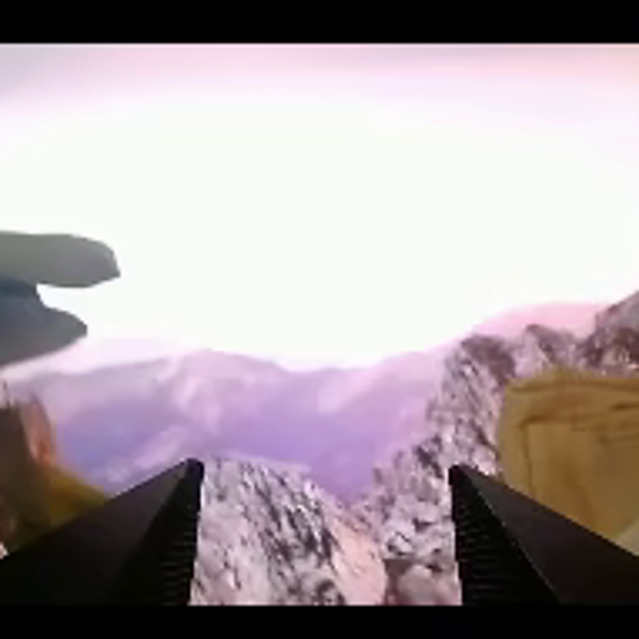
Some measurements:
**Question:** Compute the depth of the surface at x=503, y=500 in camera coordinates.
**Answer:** ~142 millimetres

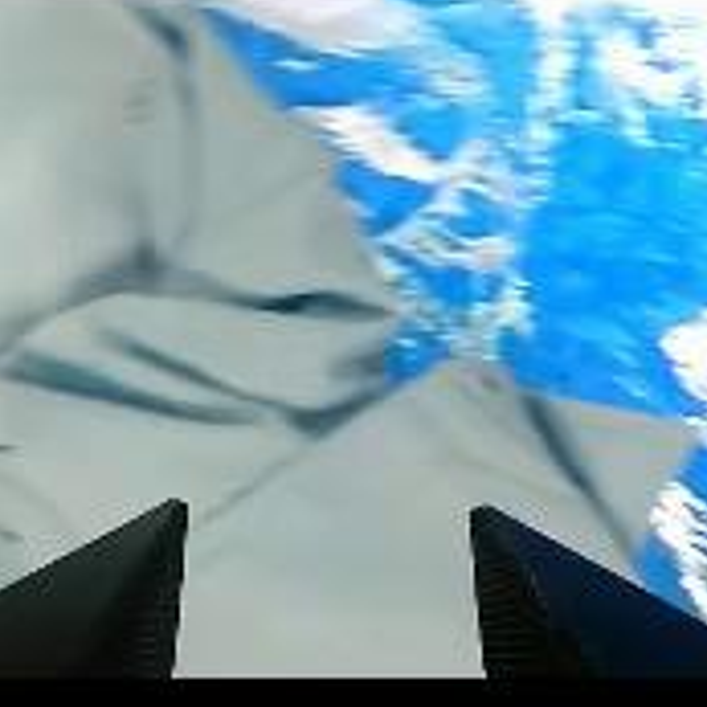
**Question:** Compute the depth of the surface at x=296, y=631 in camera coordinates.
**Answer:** ~347 millimetres

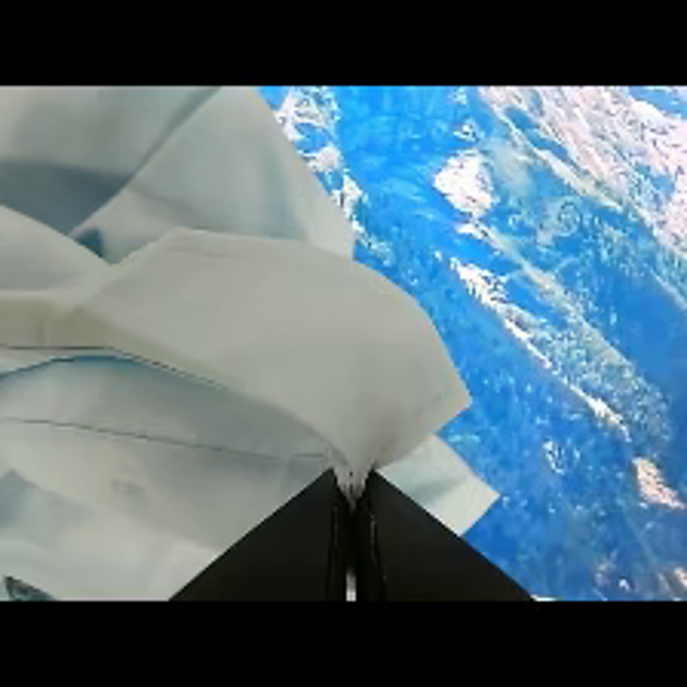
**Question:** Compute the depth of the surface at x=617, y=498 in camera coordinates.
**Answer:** ~510 millimetres

